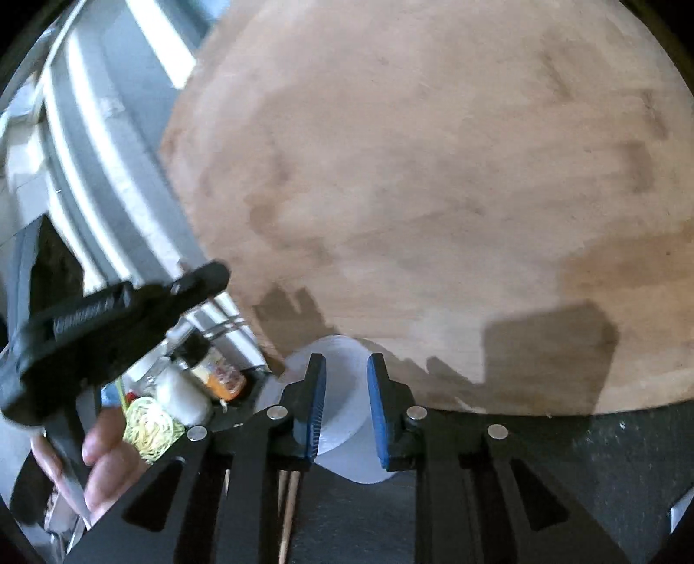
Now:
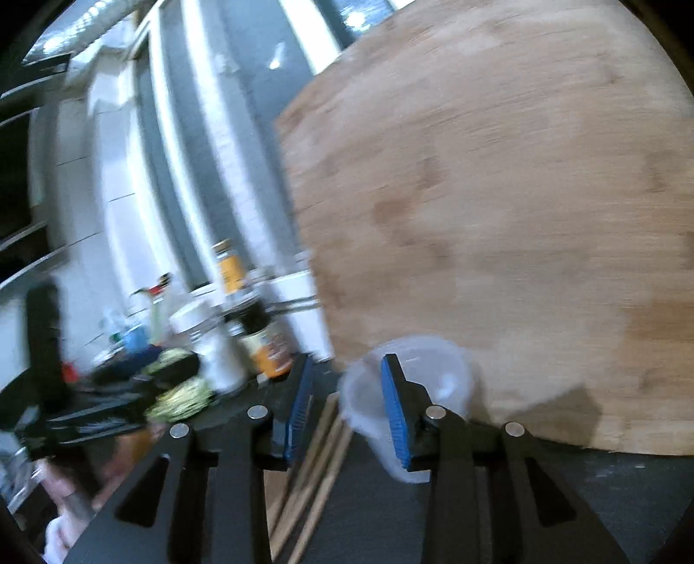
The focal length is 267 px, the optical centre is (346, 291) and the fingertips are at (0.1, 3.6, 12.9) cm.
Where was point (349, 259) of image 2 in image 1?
[249, 272]
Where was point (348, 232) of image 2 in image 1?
[239, 246]
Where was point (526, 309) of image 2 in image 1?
[433, 285]
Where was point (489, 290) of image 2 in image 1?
[385, 275]
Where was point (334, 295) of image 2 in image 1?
[253, 308]
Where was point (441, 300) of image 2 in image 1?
[340, 296]
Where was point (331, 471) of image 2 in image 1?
[291, 485]
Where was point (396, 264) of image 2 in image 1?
[285, 268]
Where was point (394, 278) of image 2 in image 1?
[290, 282]
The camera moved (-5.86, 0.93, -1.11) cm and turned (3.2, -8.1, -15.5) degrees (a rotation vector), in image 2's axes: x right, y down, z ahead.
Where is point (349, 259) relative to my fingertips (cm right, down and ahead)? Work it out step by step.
Same point in image 1: (249, 272)
Lens distortion: too large to triangulate
Estimated depth ≈ 28.6 cm
Right of the camera = (x - centre x) × depth / focal length = (349 - 346) × 28.6 / 267 = 0.3 cm
Down from the camera = (y - centre y) × depth / focal length = (259 - 291) × 28.6 / 267 = -3.4 cm
Offset = (right, down, depth) - fingertips = (0.3, -3.4, 28.6) - (0.1, 3.6, 12.9) = (0.2, -7.0, 15.7) cm
Between the fingers? no
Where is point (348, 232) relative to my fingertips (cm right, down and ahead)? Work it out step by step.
Same point in image 1: (239, 246)
Lens distortion: too large to triangulate
Estimated depth ≈ 27.5 cm
Right of the camera = (x - centre x) × depth / focal length = (348 - 346) × 27.5 / 267 = 0.2 cm
Down from the camera = (y - centre y) × depth / focal length = (232 - 291) × 27.5 / 267 = -6.1 cm
Offset = (right, down, depth) - fingertips = (0.2, -6.1, 27.5) - (0.1, 3.6, 12.9) = (0.1, -9.7, 14.6) cm
Between the fingers? no
